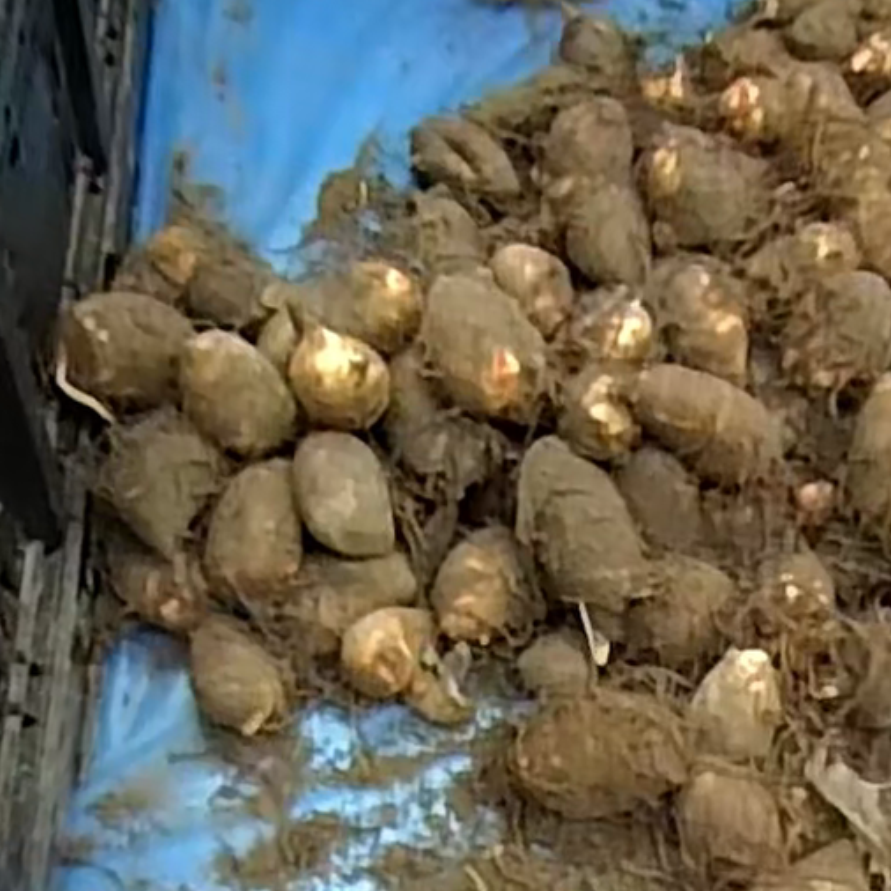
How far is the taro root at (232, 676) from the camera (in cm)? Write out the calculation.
Endpoints: (236, 623), (236, 734)
True span ≈ 4.1 cm
Span in pixels = 734 − 623 = 111 px
Focal length ≈ 1230 px
Depth = focal length × true span ÷ span in pixels = 1230 × 4.1 ÷ 111 = 45.4 cm
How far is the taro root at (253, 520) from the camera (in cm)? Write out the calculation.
Endpoints: (253, 464), (253, 598)
True span ≈ 5.0 cm
Span in pixels = 598 − 464 = 134 px
Depth = focal length × true span ÷ span in pixels = 1230 × 5.0 ÷ 134 = 45.9 cm
